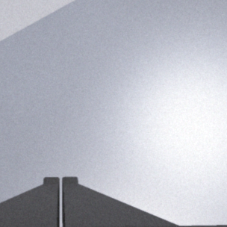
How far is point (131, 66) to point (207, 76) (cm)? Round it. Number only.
4
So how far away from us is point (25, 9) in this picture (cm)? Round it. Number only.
24
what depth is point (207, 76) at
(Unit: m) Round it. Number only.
0.20
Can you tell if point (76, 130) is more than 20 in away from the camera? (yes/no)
no
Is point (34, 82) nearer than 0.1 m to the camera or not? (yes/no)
no
